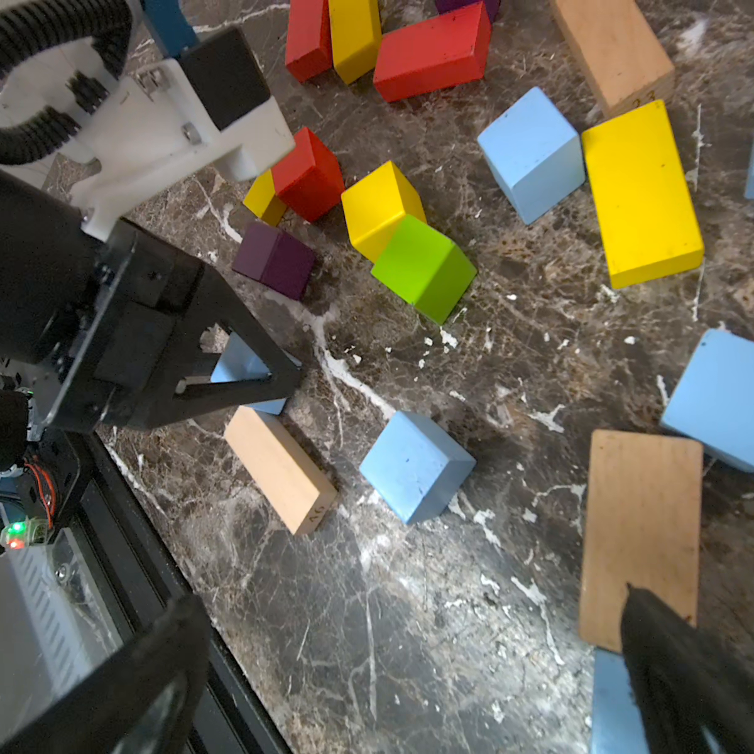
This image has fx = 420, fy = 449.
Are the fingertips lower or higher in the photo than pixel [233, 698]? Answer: In the photo, the fingertips appear higher than pixel [233, 698].
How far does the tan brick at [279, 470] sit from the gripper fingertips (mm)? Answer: My estimate: 138 mm.
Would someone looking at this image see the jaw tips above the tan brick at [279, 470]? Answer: No.
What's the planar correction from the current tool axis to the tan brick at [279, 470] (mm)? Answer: Move the gripper 69 mm left and 49 mm down.
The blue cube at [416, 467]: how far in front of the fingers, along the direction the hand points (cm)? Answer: Roughly 6.7 cm ahead of the tips.
